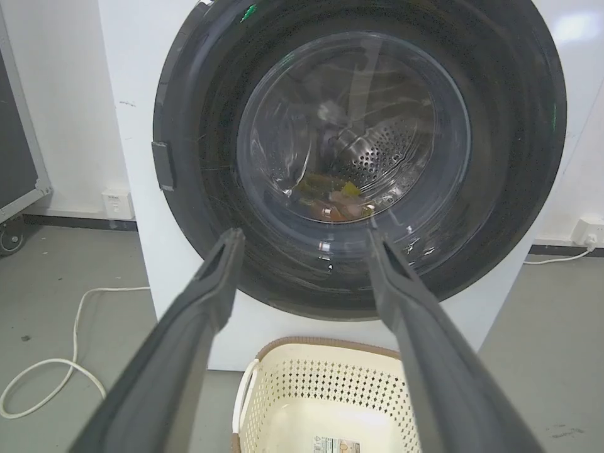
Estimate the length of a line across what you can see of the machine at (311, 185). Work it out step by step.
Physical span: about 55.0 cm
Endpoints: (131, 185), (555, 185)
Span in pixels = 555 - 131 = 424 px
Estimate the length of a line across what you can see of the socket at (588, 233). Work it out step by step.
Physical span: about 11.4 cm
Endpoints: (583, 245), (598, 216)
Span in pixels = sqrt((598 - 583)^2 + (245 - 216)^2) = 33 px
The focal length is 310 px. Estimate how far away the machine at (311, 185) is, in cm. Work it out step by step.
Depth = focal length * physical span / span in pixels = 310 * 55.0 / 424 = 40.2 cm
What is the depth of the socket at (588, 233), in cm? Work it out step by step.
Depth = focal length * physical span / span in pixels = 310 * 11.4 / 33 = 107.1 cm
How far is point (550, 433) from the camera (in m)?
0.573
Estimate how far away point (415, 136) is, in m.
0.426
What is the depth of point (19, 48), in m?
0.824
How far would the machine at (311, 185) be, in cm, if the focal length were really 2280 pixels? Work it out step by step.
Depth = focal length * physical span / span in pixels = 2280 * 55.0 / 424 = 295.8 cm
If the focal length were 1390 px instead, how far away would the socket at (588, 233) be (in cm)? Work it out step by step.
Depth = focal length * physical span / span in pixels = 1390 * 11.4 / 33 = 480.2 cm
